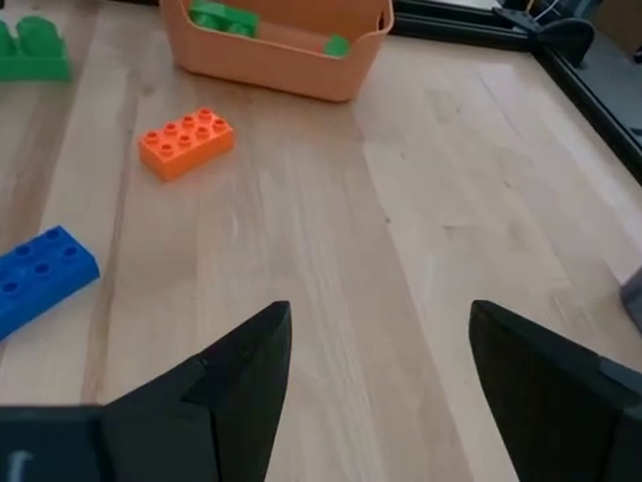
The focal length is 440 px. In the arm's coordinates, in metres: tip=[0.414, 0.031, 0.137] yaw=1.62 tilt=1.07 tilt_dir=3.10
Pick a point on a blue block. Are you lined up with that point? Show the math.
Blue block: pixel (4, 293)
Going straight down, the gripper lands at: (313, 464)
Gap right in the picture ≈ -0.162 m
Gap up in the picture ≈ 0.064 m
Picture right, in the arm's axes = (cos(yaw), sin(yaw)) = (cos(1.62), sin(1.62)) = (-0.049, 0.999)
Picture up, in the arm's axes = (-sin(yaw), cos(yaw)) = (-0.999, -0.049)
Move = gap right * picture right + gap up * picture up = -0.162 * (-0.049, 0.999) + 0.064 * (-0.999, -0.049) = (-0.056, -0.165) m
Target = tip + move = (0.414, 0.031) + (-0.056, -0.165) = (0.358, -0.134) m
Length of the move = sqrt((-0.056)^2 + (-0.165)^2) = 0.174 m
Lined up (within 0.02 m)? 0.174 >= 0.02, so no
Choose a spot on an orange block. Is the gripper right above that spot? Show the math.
Orange block: pixel (179, 146)
Going straight down, the gripper lands at: (313, 464)
Gap right in the picture ≈ -0.107 m
Gap up in the picture ≈ 0.197 m
Picture right, in the arm's axes = (cos(yaw), sin(yaw)) = (cos(1.62), sin(1.62)) = (-0.049, 0.999)
Picture up, in the arm's axes = (-sin(yaw), cos(yaw)) = (-0.999, -0.049)
Move = gap right * picture right + gap up * picture up = -0.107 * (-0.049, 0.999) + 0.197 * (-0.999, -0.049) = (-0.192, -0.117) m
Target = tip + move = (0.414, 0.031) + (-0.192, -0.117) = (0.222, -0.086) m
Length of the move = sqrt((-0.192)^2 + (-0.117)^2) = 0.225 m
Lined up (within 0.02 m)? 0.225 >= 0.02, so no
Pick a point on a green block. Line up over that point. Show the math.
Green block: pixel (28, 58)
Going straight down, the gripper lands at: (313, 464)
Gap right in the picture ≈ -0.238 m
Gap up in the picture ≈ 0.271 m
Picture right, in the arm's axes = (cos(yaw), sin(yaw)) = (cos(1.62), sin(1.62)) = (-0.049, 0.999)
Picture up, in the arm's axes = (-sin(yaw), cos(yaw)) = (-0.999, -0.049)
Move = gap right * picture right + gap up * picture up = -0.238 * (-0.049, 0.999) + 0.271 * (-0.999, -0.049) = (-0.259, -0.251) m
Target = tip + move = (0.414, 0.031) + (-0.259, -0.251) = (0.155, -0.220) m
Length of the move = sqrt((-0.259)^2 + (-0.251)^2) = 0.361 m
Lined up before the move (within 0.02 m)? 0.361 >= 0.02, so no
